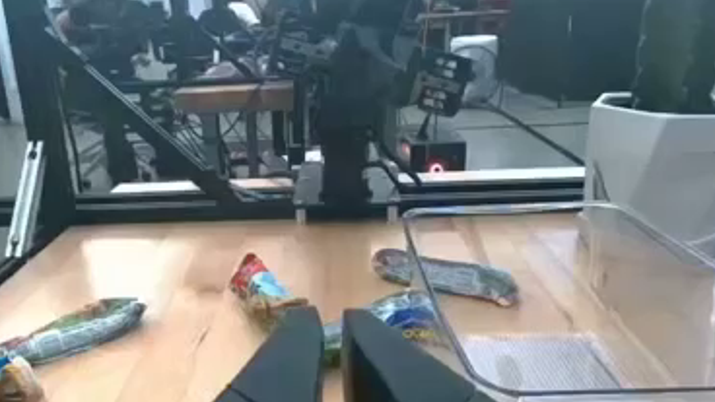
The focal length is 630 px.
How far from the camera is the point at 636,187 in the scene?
2.027 ft

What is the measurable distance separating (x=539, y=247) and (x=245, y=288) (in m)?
0.322

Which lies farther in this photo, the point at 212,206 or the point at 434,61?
the point at 212,206

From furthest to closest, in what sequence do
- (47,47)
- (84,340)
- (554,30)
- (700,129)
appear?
(554,30) > (47,47) > (700,129) > (84,340)

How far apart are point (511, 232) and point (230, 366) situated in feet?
1.298

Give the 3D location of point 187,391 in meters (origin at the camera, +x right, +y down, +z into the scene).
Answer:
(-0.121, 0.135, 0.425)

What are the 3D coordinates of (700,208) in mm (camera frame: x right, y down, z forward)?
(315, 9, 624)

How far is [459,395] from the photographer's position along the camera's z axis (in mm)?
74

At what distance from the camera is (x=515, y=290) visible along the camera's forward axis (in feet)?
1.896

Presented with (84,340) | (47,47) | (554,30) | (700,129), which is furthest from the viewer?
(554,30)

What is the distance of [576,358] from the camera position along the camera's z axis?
472 mm

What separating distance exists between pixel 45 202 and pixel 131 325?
350mm

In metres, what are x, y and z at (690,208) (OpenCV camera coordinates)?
(0.305, 0.009, 0.622)

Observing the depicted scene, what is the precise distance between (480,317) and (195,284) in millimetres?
272

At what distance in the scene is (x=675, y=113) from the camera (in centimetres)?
59.2

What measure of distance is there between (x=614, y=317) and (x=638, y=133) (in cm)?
17.8

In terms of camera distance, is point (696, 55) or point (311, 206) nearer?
point (696, 55)

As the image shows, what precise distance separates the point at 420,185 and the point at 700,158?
0.322 meters

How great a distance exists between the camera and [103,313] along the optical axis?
501mm

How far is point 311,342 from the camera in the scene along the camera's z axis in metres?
0.088

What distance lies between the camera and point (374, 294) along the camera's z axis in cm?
58.1

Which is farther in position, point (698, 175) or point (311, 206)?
point (311, 206)

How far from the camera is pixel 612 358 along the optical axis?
472 millimetres
